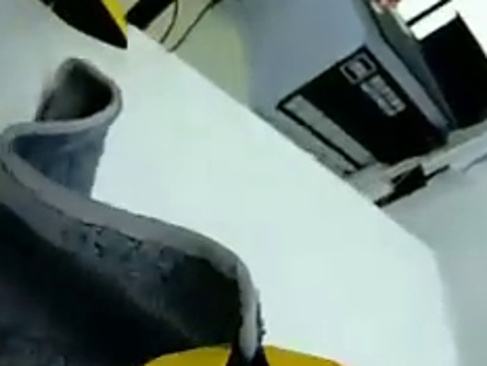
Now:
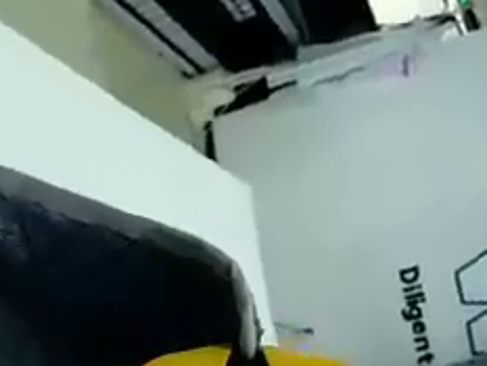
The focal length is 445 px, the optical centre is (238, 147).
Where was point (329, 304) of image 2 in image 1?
out of view
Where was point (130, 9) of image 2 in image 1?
[292, 115]
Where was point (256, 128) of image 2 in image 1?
[416, 215]
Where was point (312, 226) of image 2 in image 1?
[474, 304]
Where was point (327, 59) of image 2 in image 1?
[473, 141]
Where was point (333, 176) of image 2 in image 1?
out of view
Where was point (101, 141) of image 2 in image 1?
[339, 211]
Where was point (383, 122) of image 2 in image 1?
out of view
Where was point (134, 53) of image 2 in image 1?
hidden
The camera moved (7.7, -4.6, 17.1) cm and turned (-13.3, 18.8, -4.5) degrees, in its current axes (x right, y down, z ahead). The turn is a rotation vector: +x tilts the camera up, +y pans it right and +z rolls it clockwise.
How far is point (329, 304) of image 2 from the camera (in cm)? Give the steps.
Match in image 1: out of view, so can't triangulate
Estimated depth ≈ 227.9 cm
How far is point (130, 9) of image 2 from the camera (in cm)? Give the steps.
Match in image 1: (292, 115)
Lens distortion: too large to triangulate
Estimated depth ≈ 196.6 cm
